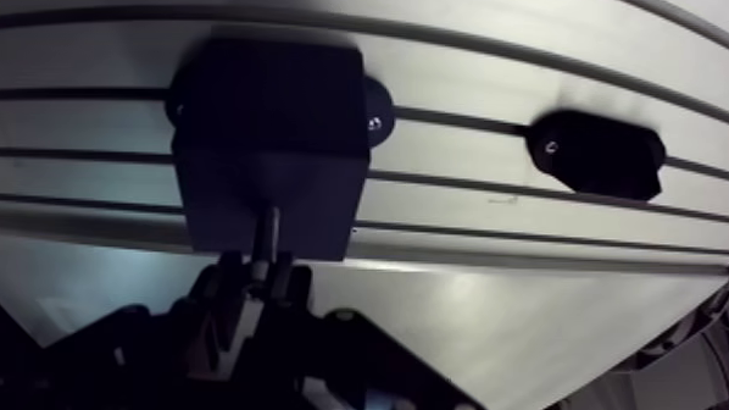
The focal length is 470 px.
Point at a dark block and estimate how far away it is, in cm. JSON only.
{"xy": [272, 151], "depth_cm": 17.0}
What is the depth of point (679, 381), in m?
1.810
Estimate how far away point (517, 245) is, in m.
0.345
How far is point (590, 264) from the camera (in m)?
0.363
